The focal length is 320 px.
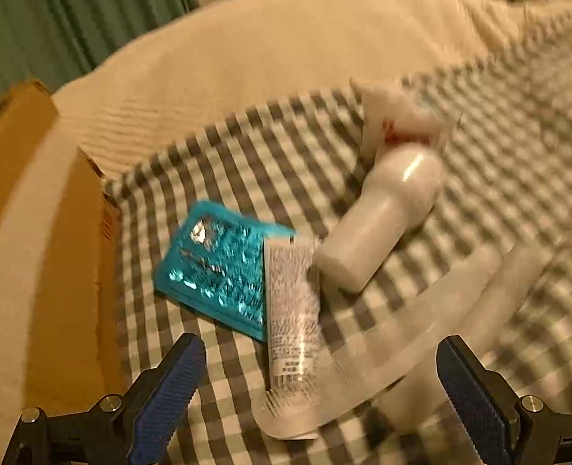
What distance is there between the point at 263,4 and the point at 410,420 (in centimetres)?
45.3

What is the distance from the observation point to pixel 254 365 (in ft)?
0.46

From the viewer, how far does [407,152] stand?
160 millimetres

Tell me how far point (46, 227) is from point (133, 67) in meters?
0.29

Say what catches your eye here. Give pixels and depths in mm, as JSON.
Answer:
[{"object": "checkered cloth", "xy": [565, 218], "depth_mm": 141}, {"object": "white bottle", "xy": [384, 212], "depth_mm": 145}, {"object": "teal packet", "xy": [213, 270], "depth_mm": 165}]

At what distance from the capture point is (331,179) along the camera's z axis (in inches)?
8.27

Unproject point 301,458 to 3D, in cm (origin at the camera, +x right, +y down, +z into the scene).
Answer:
(0.4, 9.5, 11.1)

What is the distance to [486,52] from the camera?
28.2 centimetres

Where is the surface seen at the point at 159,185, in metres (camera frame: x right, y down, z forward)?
(-0.104, -0.038, 0.244)

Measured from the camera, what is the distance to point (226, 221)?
0.601ft

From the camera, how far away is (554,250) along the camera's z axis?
133mm

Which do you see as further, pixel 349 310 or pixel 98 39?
pixel 98 39

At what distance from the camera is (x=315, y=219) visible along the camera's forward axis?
0.19 meters

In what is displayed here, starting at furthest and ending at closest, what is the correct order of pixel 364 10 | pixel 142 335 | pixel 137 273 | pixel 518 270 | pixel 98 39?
pixel 98 39 > pixel 364 10 > pixel 137 273 > pixel 142 335 > pixel 518 270

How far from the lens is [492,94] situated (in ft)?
0.73

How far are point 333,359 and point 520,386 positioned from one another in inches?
3.31

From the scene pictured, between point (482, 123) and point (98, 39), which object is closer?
point (482, 123)

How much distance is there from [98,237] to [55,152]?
0.211ft
